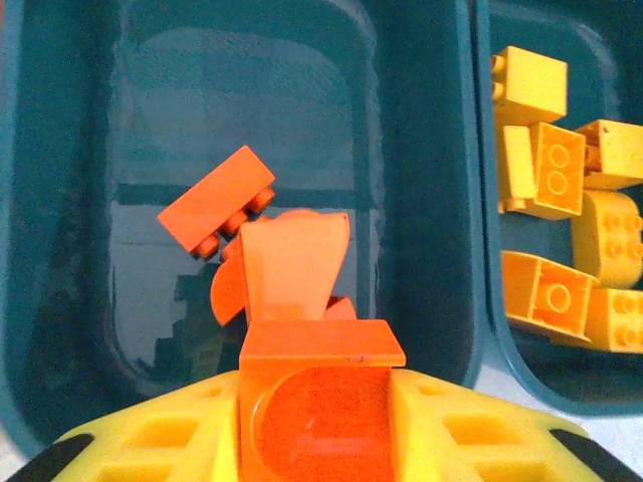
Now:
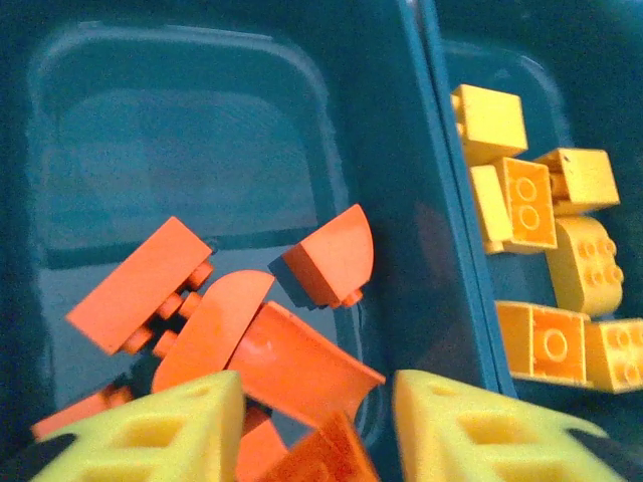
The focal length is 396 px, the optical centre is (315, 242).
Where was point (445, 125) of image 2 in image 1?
[479, 82]
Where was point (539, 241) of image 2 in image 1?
[563, 206]
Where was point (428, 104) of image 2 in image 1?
[464, 59]
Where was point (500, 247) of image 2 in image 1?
[522, 205]
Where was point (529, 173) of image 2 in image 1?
[565, 140]
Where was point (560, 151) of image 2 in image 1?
[600, 122]
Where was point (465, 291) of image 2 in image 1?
[473, 229]
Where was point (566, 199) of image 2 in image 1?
[598, 170]
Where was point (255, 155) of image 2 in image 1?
[304, 98]
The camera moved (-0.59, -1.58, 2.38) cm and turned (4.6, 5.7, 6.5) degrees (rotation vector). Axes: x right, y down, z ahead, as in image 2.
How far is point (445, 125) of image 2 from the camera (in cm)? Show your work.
Same point in image 1: (479, 82)
Lens distortion: small
With the camera's turn undone = (479, 82) rotated by (-4.6, -5.7, -6.5) degrees = (415, 108)
Parallax in x = 415 − 445 = -30 px
Pixels from centre = 415 − 315 = 100 px
Depth = (focal length × move right − pixels from centre × move ahead) ÷ parallax = (396 × (-0.59) − 100 × 2.38) ÷ (-30) = (-233.64 − 238) ÷ (-30) = -471.64 ÷ (-30) = 15.7 cm
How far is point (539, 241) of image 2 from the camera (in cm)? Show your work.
Same point in image 1: (563, 206)
Lens distortion: small
With the camera's turn undone = (563, 206) rotated by (-4.6, -5.7, -6.5) degrees = (506, 215)
Parallax in x = 506 − 539 = -33 px
Pixels from centre = 506 − 315 = 191 px
Depth = (focal length × move right − pixels from centre × move ahead) ÷ parallax = (396 × (-0.59) − 191 × 2.38) ÷ (-33) = (-233.64 − 454.58) ÷ (-33) = -688.22 ÷ (-33) = 20.9 cm
